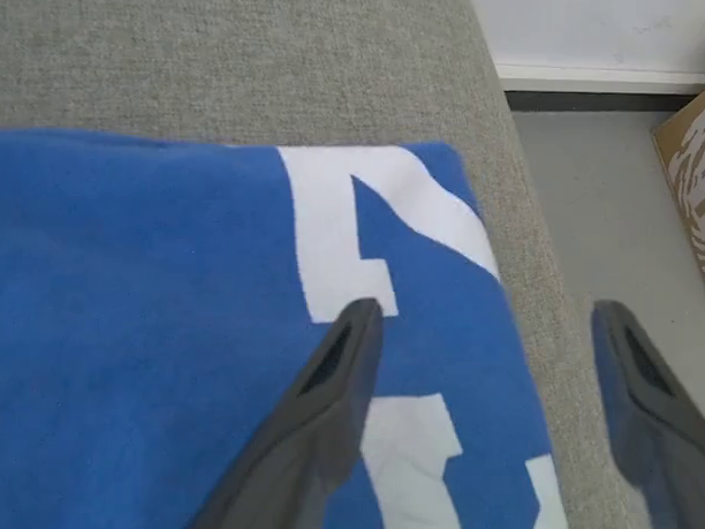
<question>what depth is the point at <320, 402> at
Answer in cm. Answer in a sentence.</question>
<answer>The z-distance from the camera to the point at <320, 402> is 8.6 cm.</answer>
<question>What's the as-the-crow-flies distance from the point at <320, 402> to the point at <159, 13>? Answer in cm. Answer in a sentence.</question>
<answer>The point at <159, 13> lies at a distance from the point at <320, 402> of about 13.6 cm.</answer>
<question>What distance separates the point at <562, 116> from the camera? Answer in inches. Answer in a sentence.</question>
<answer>The camera is separated from the point at <562, 116> by 24.8 in.</answer>
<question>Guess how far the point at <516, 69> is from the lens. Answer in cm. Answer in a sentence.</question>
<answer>The camera is separated from the point at <516, 69> by 55.7 cm.</answer>
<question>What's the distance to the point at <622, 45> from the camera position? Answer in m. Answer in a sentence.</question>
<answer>From the viewpoint of this photo, the point at <622, 45> is 0.536 m away.</answer>
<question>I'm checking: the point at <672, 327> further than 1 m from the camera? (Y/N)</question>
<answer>N</answer>
